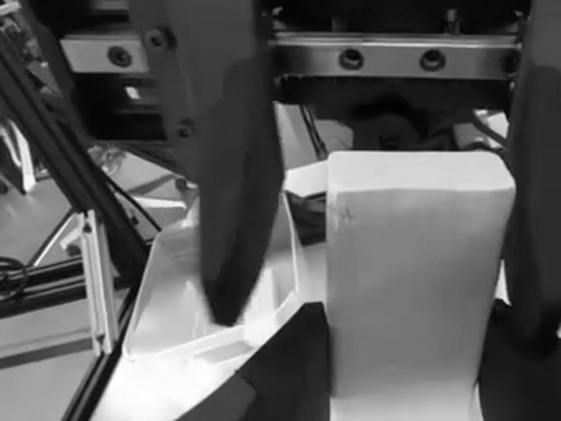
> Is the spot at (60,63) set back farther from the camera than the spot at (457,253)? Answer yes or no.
Yes
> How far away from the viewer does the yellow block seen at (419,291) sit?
Maybe 8.8 centimetres.
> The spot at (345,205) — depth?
Approximately 8.3 centimetres.
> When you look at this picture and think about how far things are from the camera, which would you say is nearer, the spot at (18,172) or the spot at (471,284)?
The closer one is the spot at (471,284).
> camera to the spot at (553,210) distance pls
8.3 centimetres or so.
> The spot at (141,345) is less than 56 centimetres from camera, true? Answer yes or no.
Yes
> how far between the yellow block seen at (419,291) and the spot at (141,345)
approx 39.9 centimetres
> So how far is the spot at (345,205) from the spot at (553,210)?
That's roughly 3.5 centimetres.
